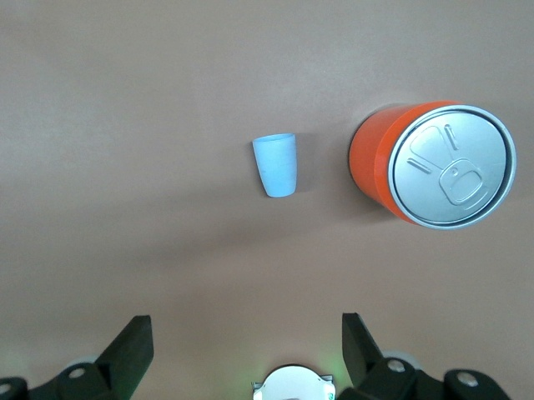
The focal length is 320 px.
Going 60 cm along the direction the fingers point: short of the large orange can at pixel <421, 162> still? No.
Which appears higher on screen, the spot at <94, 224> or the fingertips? The spot at <94, 224>.
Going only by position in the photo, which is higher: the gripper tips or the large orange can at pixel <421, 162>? The large orange can at pixel <421, 162>.
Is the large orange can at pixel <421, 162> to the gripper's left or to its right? Right.
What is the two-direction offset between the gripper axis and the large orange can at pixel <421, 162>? Right 21.3 cm / up 8.0 cm.
